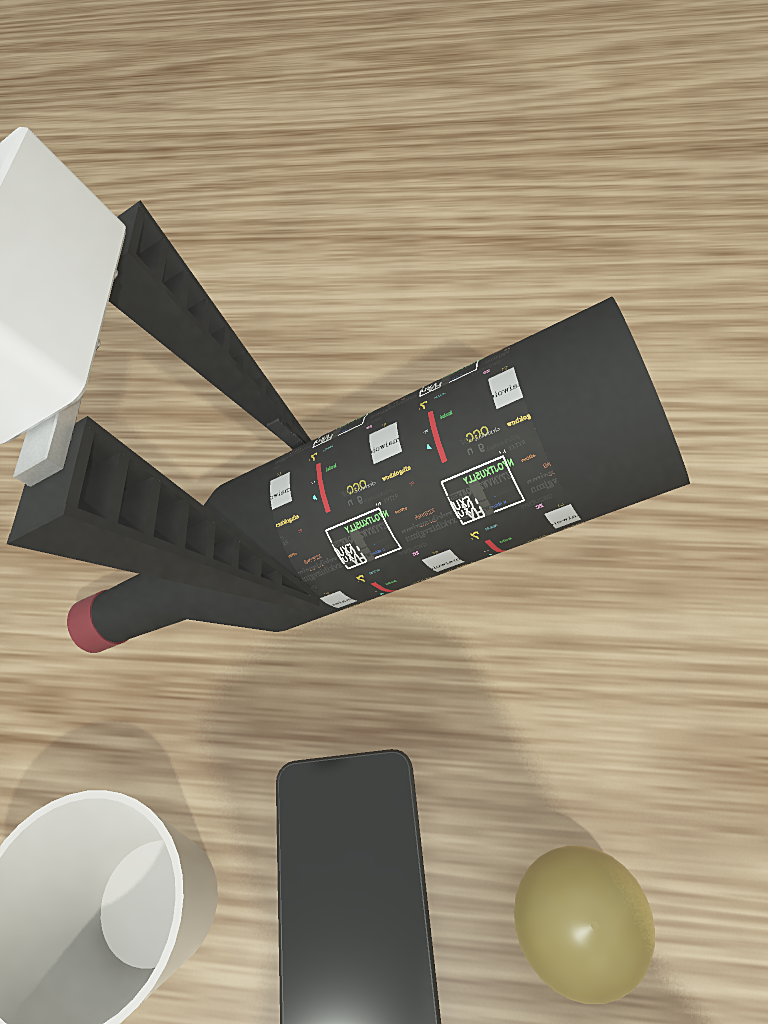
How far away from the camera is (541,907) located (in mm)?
267

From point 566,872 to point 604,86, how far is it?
2.070 ft

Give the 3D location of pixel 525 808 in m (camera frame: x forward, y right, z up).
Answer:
(0.329, 0.070, -0.146)

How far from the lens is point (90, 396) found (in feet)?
1.59

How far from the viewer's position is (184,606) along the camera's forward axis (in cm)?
31.4

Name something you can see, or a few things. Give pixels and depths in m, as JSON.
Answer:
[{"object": "ball", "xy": [584, 924], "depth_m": 0.257}, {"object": "cup", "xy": [97, 909], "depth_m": 0.321}]

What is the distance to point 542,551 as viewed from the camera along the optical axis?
39.3cm

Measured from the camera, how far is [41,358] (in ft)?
0.55

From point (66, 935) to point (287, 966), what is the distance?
0.325 feet

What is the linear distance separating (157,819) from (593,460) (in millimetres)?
218

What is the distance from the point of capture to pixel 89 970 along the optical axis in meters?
0.29

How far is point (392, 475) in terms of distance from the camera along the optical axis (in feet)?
0.83

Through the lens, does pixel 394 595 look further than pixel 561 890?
Yes

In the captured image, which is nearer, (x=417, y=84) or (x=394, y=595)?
(x=394, y=595)

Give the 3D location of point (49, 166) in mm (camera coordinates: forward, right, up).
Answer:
(199, -100, 103)

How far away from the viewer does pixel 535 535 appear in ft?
0.85

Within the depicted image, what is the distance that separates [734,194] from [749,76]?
158 mm

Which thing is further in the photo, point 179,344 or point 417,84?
point 417,84
